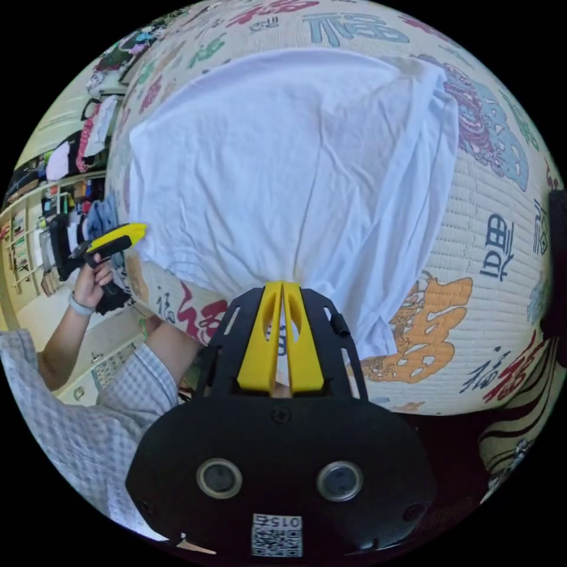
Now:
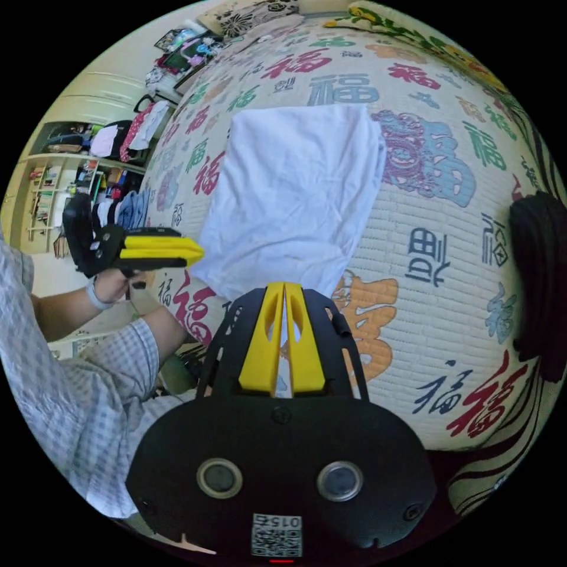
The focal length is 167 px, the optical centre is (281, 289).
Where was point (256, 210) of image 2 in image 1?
[267, 186]
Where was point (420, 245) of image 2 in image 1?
[495, 235]
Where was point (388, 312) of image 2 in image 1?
[458, 314]
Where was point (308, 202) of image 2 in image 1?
[358, 167]
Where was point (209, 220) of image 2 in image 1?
[193, 211]
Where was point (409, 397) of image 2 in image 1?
[458, 382]
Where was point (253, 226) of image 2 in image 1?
[269, 212]
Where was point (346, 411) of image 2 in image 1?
on the gripper
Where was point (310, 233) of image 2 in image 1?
[371, 218]
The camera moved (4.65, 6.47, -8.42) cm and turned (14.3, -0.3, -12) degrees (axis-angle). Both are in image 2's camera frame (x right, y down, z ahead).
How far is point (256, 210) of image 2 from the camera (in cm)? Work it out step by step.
Match in image 1: (267, 186)
Lens distortion: too large to triangulate
Estimated depth ≈ 25.8 cm
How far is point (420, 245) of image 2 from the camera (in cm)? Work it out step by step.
Match in image 1: (495, 235)
Lens distortion: too large to triangulate
Estimated depth ≈ 15.9 cm
